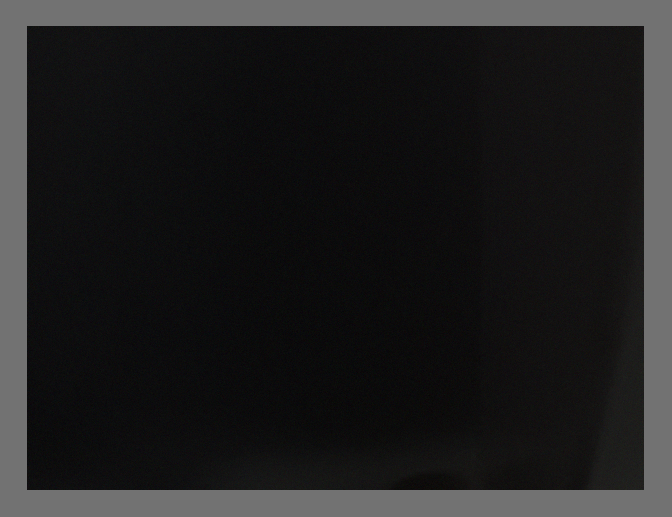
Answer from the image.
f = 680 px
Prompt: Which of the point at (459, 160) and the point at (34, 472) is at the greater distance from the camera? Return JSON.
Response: {"answer": "point at (34, 472)"}

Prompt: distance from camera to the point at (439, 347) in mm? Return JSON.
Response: {"answer_mm": 74}

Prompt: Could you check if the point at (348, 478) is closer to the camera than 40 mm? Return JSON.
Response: {"answer": false}

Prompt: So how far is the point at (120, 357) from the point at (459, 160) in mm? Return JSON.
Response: {"answer_mm": 43}

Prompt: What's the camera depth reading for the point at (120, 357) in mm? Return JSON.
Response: {"answer_mm": 74}

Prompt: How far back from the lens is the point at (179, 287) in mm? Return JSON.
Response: {"answer_mm": 68}

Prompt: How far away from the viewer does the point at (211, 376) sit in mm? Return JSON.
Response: {"answer_mm": 76}

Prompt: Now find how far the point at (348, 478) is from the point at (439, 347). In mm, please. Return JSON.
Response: {"answer_mm": 26}

